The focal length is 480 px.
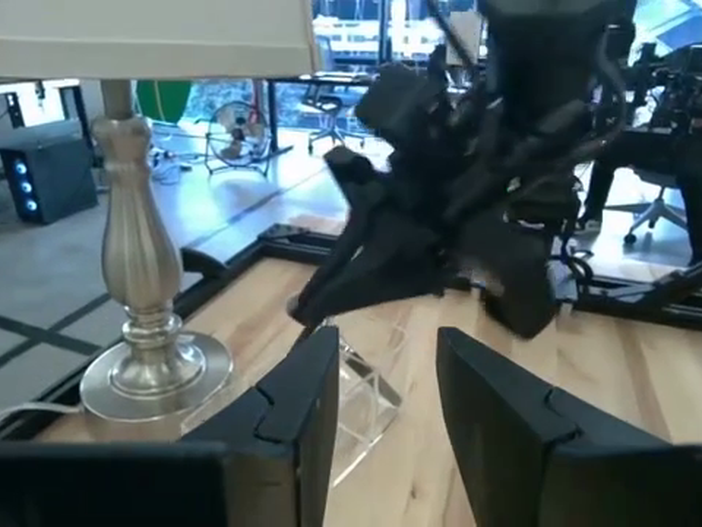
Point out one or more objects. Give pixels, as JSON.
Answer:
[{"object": "clear tray", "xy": [367, 394]}]

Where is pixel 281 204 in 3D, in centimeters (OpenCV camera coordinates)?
(-50.2, -42.8, 342.9)

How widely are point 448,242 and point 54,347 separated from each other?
2116 mm

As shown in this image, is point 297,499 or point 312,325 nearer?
point 297,499

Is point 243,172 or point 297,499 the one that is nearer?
point 297,499

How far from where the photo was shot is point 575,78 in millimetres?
242

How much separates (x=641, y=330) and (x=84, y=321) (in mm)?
2185

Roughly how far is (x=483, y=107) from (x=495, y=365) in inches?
8.15

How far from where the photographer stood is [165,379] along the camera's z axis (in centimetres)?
38.6

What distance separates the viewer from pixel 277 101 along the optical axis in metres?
4.746

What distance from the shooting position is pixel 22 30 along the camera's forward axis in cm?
19.3

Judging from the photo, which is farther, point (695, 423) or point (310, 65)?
point (695, 423)

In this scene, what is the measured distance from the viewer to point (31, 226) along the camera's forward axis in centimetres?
307.4

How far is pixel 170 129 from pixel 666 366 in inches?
208.51

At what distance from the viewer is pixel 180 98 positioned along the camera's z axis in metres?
4.994

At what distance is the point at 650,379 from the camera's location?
0.460m

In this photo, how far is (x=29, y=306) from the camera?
7.221 feet

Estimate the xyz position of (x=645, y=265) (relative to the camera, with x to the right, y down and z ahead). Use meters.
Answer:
(0.409, 0.003, 0.654)
